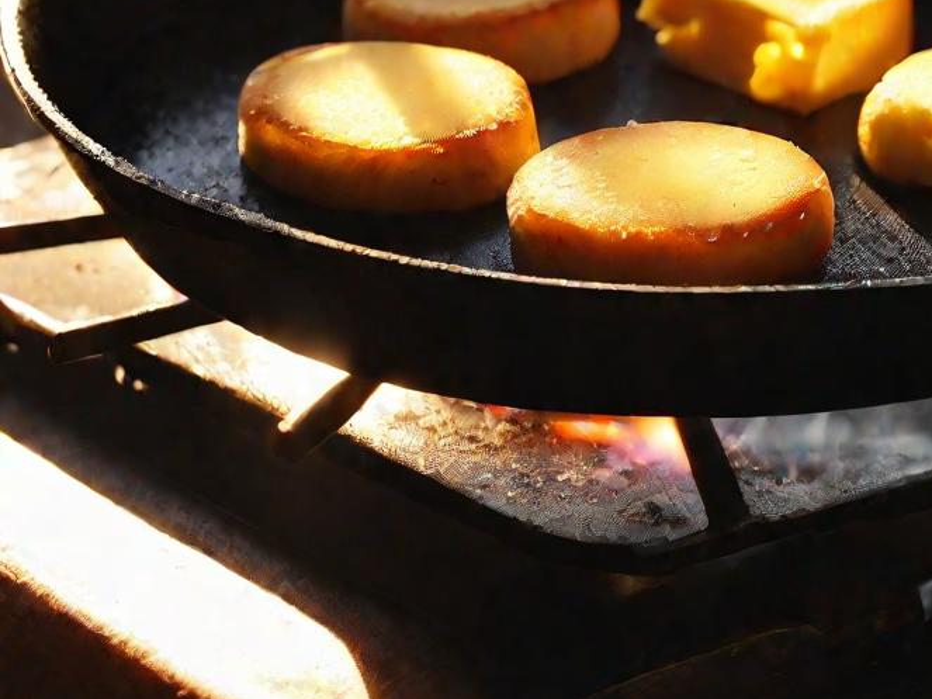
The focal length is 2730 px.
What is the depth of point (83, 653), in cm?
52.8
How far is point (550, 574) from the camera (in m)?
0.525
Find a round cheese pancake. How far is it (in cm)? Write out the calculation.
Position in the image: (671, 208)
Edge pixels: (506, 206), (832, 208)
Size in the image = sqrt((832 - 506)**2 + (208 - 206)**2) = 326 px
True size ~ 6.4 cm
Distance = focal length * true size / size in the image = 2730 * 6.4 / 326 = 53.6 cm
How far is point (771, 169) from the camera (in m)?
0.551
